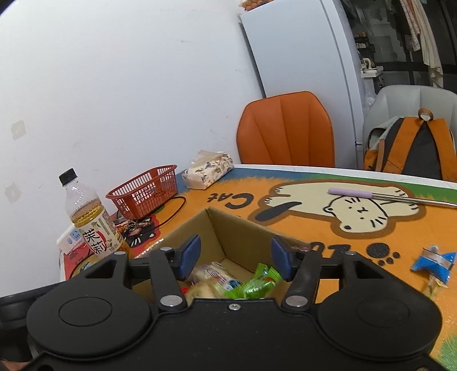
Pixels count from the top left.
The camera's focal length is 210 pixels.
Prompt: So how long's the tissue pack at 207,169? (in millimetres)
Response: 153 mm

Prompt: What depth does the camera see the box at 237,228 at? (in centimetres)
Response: 24.9 cm

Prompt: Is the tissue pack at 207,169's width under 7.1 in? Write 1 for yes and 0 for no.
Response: 1

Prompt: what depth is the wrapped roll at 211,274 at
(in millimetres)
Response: 240 mm

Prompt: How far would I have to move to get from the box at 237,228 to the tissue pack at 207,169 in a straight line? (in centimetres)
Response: 38.1 cm

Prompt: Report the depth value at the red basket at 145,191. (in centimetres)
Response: 53.6 cm

